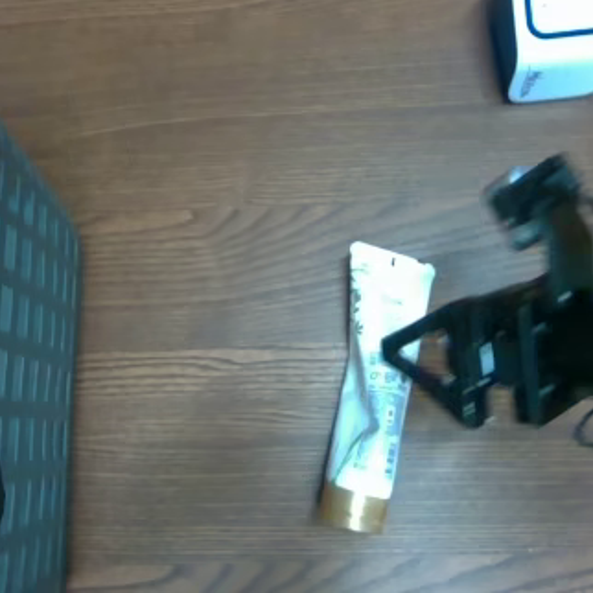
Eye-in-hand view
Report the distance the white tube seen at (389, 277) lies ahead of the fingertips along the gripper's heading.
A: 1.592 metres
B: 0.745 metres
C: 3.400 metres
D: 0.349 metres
D
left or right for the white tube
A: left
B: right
B
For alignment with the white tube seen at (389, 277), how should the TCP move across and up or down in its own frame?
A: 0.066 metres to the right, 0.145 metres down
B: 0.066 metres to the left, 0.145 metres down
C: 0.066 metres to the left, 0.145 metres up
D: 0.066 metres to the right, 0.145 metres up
A
